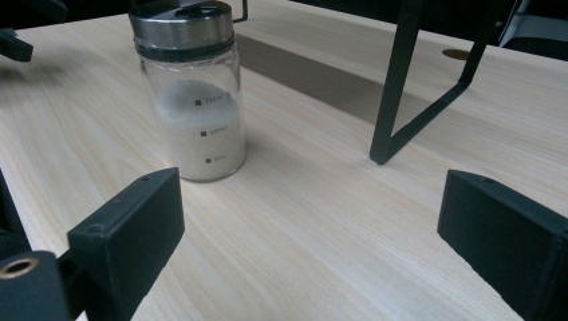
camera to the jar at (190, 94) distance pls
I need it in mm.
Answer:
Somewhere near 186 mm.
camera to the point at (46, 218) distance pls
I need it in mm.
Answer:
Somewhere near 197 mm.
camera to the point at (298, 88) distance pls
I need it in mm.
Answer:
Somewhere near 354 mm.
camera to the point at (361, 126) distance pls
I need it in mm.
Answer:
Somewhere near 291 mm.
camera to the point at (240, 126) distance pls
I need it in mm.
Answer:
Somewhere near 224 mm.
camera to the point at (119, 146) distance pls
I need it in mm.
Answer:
Somewhere near 261 mm.
